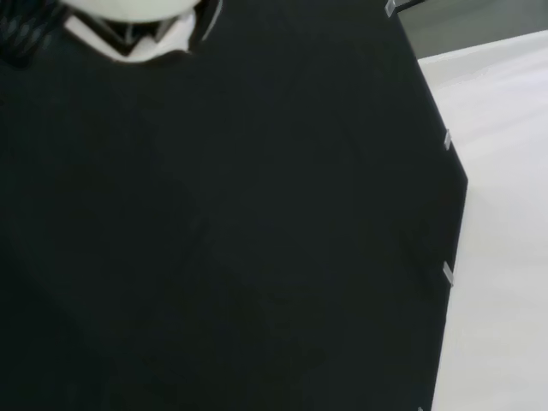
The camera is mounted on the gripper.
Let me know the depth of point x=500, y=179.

About 105.0 cm.

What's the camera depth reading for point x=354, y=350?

It's 61.5 cm away.

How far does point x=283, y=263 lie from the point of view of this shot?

Depth: 52.9 cm.

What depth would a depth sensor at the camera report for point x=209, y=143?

Somewhere near 46.6 cm.

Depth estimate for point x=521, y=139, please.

Point x=521, y=139 sits about 111.0 cm away.

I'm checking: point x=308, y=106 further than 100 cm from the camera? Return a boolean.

false

